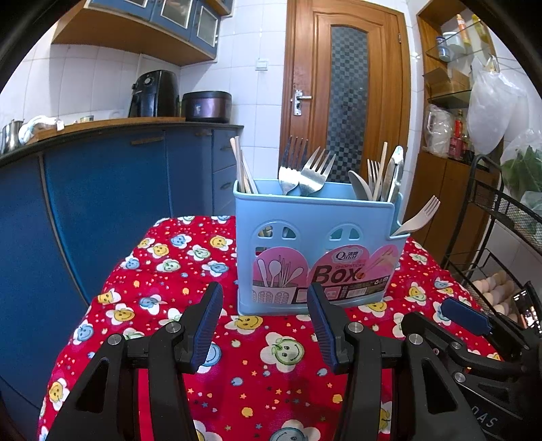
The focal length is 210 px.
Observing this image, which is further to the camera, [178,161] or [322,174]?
[178,161]

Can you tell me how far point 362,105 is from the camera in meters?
1.064

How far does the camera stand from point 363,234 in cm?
17.8

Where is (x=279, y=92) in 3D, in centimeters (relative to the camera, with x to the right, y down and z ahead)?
(8.3, -91.2, 114.4)

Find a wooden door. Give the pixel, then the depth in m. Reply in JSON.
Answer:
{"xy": [346, 92], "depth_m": 1.047}

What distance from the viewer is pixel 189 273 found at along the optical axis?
0.277 m

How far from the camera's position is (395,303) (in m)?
0.213

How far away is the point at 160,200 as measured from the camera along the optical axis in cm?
68.1

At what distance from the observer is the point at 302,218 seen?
166mm

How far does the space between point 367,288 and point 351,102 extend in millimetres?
1312

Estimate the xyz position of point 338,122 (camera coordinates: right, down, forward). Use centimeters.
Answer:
(46.1, -70.2, 115.2)

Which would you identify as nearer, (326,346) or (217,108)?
(326,346)

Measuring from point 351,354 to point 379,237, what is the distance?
0.485ft

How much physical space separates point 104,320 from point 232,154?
1279mm

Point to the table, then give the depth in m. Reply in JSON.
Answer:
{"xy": [257, 370], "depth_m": 0.154}

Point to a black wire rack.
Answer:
(501, 217)

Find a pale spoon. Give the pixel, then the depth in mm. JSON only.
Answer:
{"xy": [360, 185], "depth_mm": 174}

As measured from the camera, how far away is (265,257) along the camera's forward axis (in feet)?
0.598

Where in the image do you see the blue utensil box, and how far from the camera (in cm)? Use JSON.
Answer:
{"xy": [320, 251], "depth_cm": 18.0}

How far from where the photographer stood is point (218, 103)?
3.310ft

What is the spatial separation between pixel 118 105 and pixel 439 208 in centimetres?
175.9

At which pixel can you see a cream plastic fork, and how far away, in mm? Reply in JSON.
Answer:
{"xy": [418, 217], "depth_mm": 194}

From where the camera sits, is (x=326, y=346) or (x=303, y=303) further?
(x=303, y=303)
